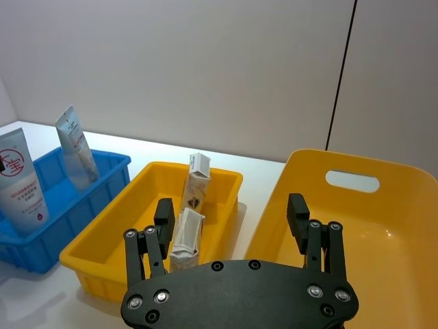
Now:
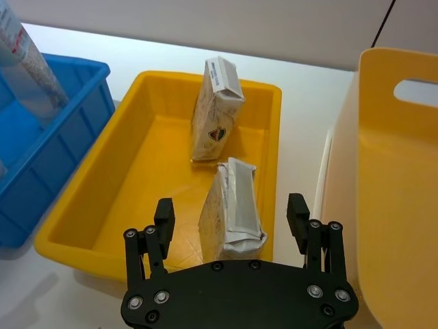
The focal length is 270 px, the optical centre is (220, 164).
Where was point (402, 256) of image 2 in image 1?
hidden
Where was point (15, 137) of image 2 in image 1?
[59, 202]
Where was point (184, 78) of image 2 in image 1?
[178, 166]
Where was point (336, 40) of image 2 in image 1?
[298, 145]
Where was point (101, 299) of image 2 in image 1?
[92, 313]
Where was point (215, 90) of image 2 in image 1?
[190, 172]
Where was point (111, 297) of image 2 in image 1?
[99, 312]
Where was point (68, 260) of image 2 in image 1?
[77, 266]
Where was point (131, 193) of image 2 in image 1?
hidden
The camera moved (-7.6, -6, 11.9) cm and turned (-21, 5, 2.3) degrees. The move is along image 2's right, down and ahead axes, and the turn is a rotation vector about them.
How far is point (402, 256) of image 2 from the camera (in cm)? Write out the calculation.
In image 1: hidden, so can't triangulate
Estimated depth: about 27.6 cm
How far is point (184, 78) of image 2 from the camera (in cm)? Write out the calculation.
In image 1: (178, 166)
Lens distortion: small
Without the rotation = (178, 166) rotated by (21, -5, -2.3) degrees = (148, 64)
Shift in x = 148 - 184 = -36 px
Pixels from centre = 148 - 220 = -72 px
Depth = (focal length * move right - pixels from centre * move ahead) / shift = (270 * (-7.6) - (-72) * 11.9) / (-36) = (-2052 - (-856.8)) / (-36) = -1195.2 / (-36) = 33.2 cm
